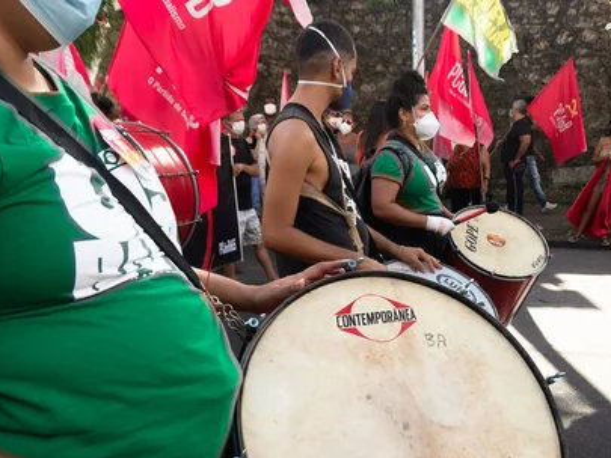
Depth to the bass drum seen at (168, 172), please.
3.49 metres

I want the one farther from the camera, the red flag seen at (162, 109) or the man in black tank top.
the red flag

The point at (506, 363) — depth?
2.46 metres

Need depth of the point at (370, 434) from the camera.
2.30 metres

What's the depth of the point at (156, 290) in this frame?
1.97 metres

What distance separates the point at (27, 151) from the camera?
1.85 metres

